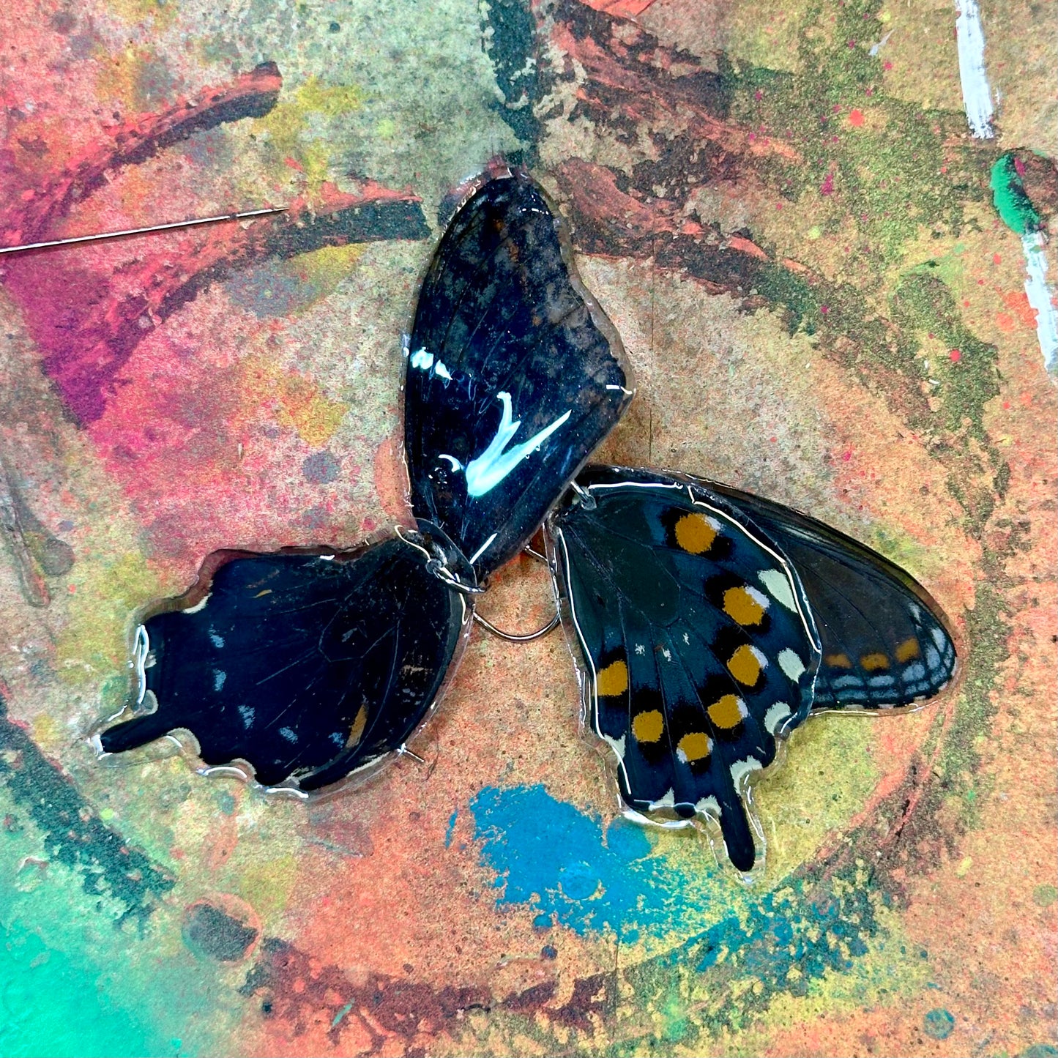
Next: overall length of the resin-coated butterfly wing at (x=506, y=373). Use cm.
4.3 cm
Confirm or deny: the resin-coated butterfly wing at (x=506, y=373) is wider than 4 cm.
No
